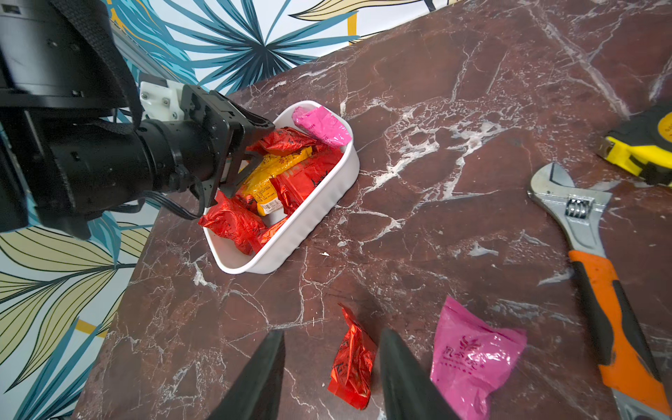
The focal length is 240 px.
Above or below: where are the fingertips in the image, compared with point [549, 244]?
Below
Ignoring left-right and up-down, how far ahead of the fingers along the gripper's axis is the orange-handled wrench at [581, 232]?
Approx. 4.5 in
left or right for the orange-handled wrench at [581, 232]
Right
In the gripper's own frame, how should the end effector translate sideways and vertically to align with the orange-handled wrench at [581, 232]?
Right: 8.6 in, then down: 0.9 in
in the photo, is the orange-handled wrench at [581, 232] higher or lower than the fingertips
Higher
